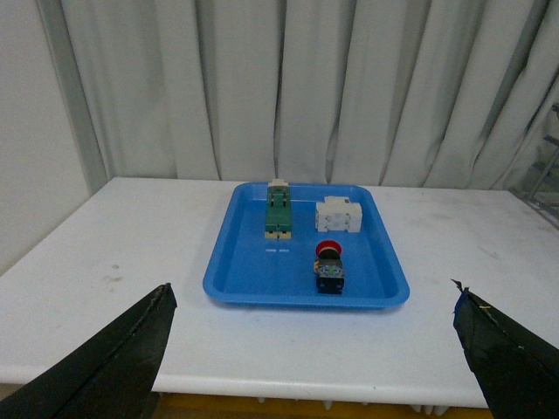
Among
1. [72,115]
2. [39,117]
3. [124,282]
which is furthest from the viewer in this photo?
[72,115]

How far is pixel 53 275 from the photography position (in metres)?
0.495

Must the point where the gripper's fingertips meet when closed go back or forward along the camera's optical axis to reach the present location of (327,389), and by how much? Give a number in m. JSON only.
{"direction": "forward", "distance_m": 0.250}

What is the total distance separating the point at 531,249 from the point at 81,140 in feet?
2.701

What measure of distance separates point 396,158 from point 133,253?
1.707 feet

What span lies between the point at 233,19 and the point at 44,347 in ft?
1.754

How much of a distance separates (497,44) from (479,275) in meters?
0.374

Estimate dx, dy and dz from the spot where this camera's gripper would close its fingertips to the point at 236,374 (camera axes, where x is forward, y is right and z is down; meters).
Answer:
(0.262, -0.054, 0.146)

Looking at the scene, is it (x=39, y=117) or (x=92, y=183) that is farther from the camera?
(x=92, y=183)

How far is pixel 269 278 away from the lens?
49.0 centimetres

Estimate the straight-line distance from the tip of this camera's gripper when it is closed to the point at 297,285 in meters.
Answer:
0.384

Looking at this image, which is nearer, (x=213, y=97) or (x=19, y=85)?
(x=19, y=85)

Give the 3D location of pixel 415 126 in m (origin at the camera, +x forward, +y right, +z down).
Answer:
(0.658, 0.258, -0.168)

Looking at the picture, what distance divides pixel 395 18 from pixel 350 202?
0.304 meters

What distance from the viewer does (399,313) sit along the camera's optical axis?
439 mm

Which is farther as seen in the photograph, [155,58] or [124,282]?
[155,58]

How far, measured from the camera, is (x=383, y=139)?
0.678 meters

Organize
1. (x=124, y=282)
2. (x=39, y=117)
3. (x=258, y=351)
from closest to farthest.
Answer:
1. (x=258, y=351)
2. (x=124, y=282)
3. (x=39, y=117)

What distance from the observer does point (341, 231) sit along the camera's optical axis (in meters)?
0.595

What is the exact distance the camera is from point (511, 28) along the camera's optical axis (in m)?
0.548

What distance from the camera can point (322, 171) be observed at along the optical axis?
72.8 cm

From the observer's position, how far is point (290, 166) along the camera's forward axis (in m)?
0.722

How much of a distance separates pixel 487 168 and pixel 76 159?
0.806m

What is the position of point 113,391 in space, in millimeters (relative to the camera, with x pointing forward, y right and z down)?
(71, -34, 36)

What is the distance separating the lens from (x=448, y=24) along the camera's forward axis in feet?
1.833

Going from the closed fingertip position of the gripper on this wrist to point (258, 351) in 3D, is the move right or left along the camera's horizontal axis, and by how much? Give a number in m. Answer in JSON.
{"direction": "left", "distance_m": 0.032}

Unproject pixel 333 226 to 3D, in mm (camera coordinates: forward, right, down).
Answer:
(588, 91, 20)
